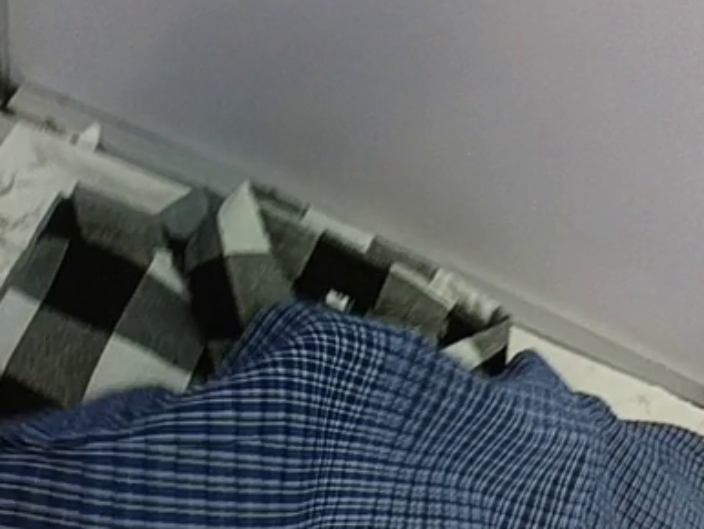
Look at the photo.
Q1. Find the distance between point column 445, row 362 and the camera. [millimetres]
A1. 249

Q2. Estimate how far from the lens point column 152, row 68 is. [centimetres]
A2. 34.3

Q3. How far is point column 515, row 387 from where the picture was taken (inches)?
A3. 10.7

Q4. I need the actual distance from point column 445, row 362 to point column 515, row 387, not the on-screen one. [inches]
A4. 1.8

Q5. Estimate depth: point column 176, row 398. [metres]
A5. 0.187

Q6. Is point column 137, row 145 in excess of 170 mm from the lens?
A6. Yes.

